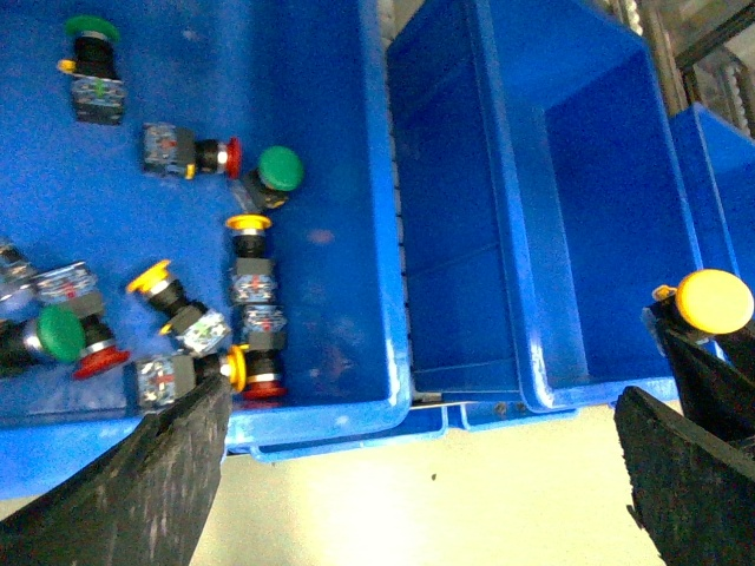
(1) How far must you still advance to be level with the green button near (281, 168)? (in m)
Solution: 0.307 m
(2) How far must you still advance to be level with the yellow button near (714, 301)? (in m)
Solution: 0.152 m
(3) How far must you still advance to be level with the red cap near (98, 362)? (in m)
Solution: 0.167 m
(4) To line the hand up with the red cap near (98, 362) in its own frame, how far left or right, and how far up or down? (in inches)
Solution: 7.6 in to the left and 5.0 in down
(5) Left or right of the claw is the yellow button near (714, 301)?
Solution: Right
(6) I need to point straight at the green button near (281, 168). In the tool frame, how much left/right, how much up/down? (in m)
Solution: 0.087 m to the left and 0.037 m down
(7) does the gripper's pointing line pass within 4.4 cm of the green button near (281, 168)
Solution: No
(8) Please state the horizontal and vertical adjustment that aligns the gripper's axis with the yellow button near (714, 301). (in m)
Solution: 0.186 m to the right and 0.071 m down
